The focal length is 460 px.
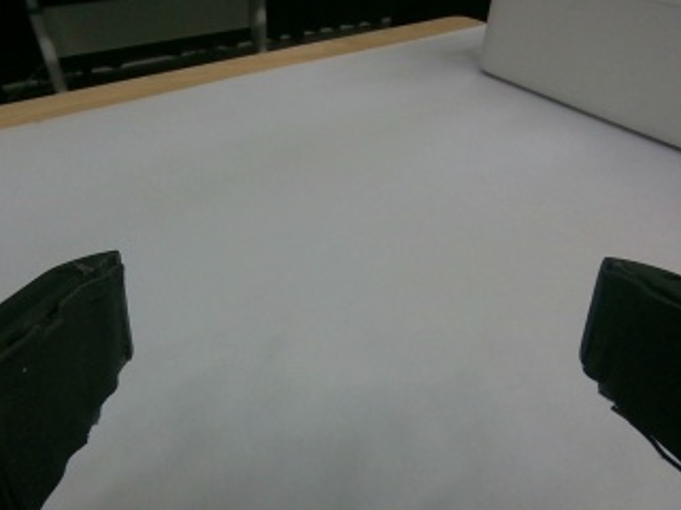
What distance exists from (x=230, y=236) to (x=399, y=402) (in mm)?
128

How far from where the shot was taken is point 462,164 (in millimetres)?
329

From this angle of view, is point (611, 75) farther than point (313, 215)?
Yes

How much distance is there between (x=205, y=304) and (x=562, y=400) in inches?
6.29

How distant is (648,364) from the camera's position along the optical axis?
7.7cm

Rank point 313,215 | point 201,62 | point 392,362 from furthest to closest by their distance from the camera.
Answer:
point 201,62 → point 313,215 → point 392,362

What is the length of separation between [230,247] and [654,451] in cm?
20.5

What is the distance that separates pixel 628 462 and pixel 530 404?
37 mm

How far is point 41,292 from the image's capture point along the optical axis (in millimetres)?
69

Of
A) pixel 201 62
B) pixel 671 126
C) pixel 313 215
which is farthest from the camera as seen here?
pixel 201 62

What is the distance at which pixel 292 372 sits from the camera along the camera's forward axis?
192 mm

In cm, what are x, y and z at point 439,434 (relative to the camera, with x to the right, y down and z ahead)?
(3.7, 6.8, 17.7)

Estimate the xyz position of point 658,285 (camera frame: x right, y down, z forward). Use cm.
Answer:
(5.0, 0.5, 7.6)

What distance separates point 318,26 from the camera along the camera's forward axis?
8.230 ft

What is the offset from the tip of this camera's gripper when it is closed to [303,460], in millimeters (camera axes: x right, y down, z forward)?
(-17, 72, 53)

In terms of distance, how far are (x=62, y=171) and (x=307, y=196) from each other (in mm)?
162

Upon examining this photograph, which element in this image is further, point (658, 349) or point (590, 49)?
point (590, 49)

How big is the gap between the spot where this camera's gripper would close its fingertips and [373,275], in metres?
0.128

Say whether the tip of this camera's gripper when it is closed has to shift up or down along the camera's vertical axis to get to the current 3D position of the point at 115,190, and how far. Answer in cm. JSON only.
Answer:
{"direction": "up", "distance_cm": 4.2}

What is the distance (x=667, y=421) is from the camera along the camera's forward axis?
0.075 metres

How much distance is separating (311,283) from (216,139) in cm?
16.2

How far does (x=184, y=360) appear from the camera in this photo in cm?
19.2

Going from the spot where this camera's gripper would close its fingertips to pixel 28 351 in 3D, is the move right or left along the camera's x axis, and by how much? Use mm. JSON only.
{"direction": "left", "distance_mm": 45}

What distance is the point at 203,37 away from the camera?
1.895 m

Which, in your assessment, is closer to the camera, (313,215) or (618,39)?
(313,215)

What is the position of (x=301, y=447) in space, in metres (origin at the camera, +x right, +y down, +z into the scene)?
(-0.015, 0.070, 0.168)

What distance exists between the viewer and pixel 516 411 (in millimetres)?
187
